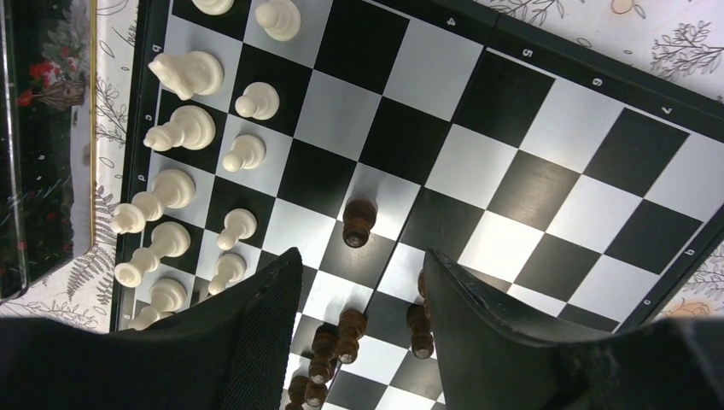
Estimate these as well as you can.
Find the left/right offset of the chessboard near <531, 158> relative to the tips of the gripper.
Right 7.5 cm

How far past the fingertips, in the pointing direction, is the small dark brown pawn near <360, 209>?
~3.0 cm

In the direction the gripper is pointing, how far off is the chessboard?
~4.1 cm

